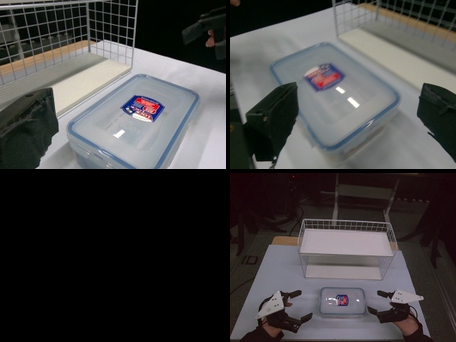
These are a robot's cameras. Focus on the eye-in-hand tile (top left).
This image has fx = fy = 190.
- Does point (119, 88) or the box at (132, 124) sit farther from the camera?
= point (119, 88)
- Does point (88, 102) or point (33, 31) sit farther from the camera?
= point (33, 31)
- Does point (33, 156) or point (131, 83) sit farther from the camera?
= point (131, 83)
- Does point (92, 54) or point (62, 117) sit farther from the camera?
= point (92, 54)
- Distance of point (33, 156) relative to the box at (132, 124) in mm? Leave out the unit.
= 169
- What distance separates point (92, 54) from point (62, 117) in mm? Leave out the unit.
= 273
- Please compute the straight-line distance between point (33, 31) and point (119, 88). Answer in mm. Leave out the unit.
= 331
